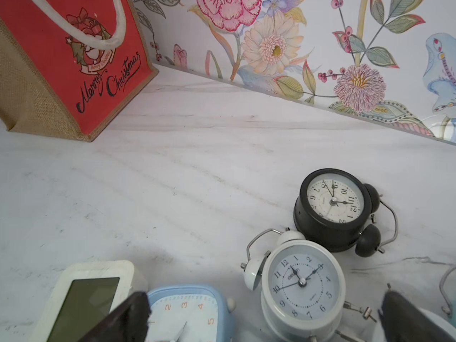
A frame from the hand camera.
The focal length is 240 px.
Input: If the white twin-bell clock located at (x=301, y=287) and the pale-blue square clock located at (x=185, y=332) traded places, would the pale-blue square clock located at (x=185, y=332) end up to the right or left of the white twin-bell clock located at (x=301, y=287)?
[a] left [b] right
Output: [b]
Input: If the gripper were lined up over the black twin-bell clock located at (x=333, y=207) but meant to reach the pale-blue square clock located at (x=185, y=332), which way should it shift in the image, left or right?
[a] left [b] right
Output: [a]
Input: Counting pixel rows from the top of the image, which of the black twin-bell clock located at (x=333, y=207) or the white twin-bell clock located at (x=301, y=287) has the lower row index?
[a] the white twin-bell clock [b] the black twin-bell clock
Output: [b]
Input: Does the white twin-bell clock located at (x=301, y=287) fall inside the left half of the frame?
[a] yes [b] no
Output: [b]
